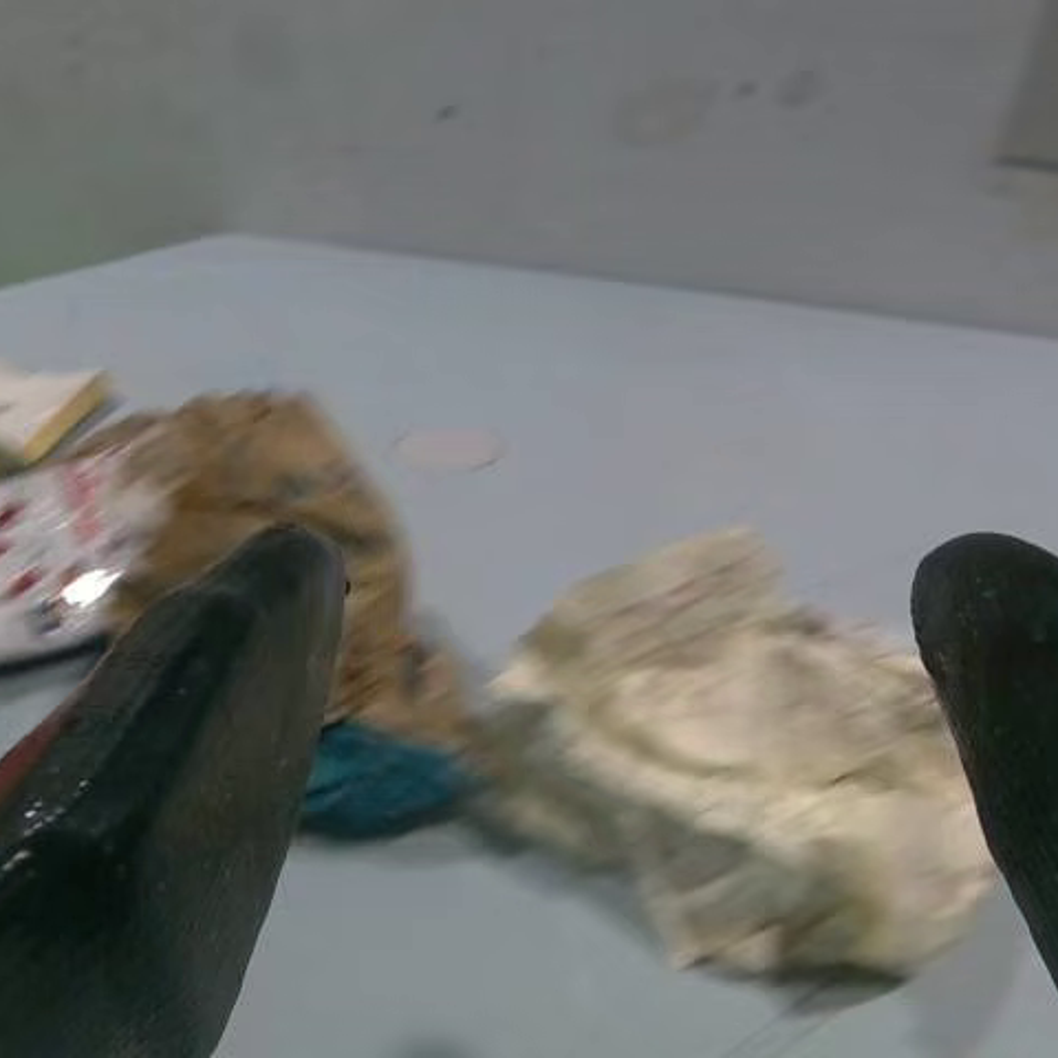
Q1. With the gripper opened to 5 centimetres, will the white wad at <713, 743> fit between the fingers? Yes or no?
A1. no

